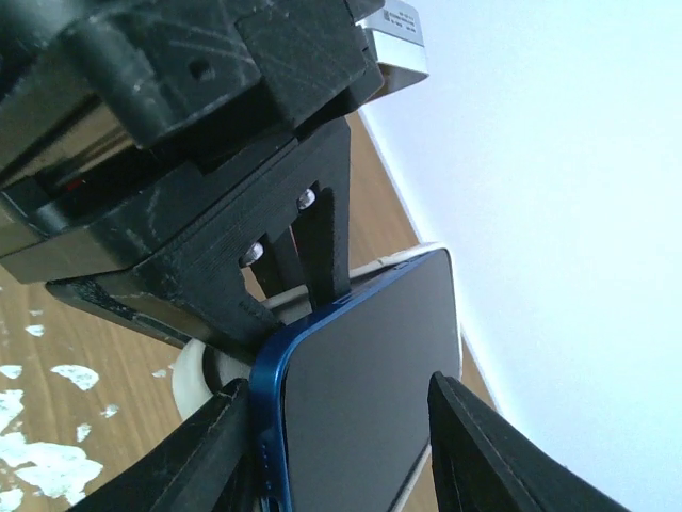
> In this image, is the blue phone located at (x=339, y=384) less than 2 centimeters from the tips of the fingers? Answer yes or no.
Yes.
